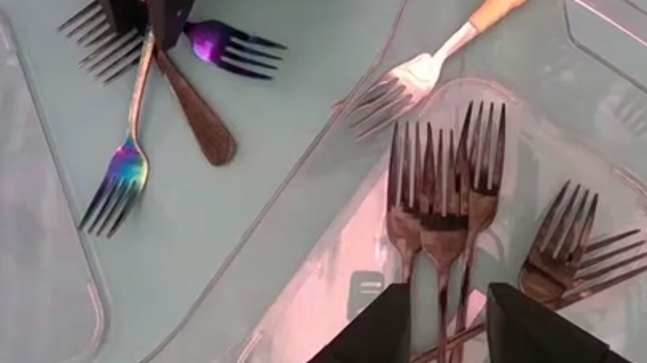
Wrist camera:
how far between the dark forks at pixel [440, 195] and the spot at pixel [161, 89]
6.8 inches
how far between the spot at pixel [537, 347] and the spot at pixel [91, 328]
11.5 inches
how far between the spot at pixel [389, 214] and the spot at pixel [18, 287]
8.5 inches
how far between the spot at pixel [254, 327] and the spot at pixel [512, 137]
6.9 inches
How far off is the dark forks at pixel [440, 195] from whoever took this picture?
10.6 inches
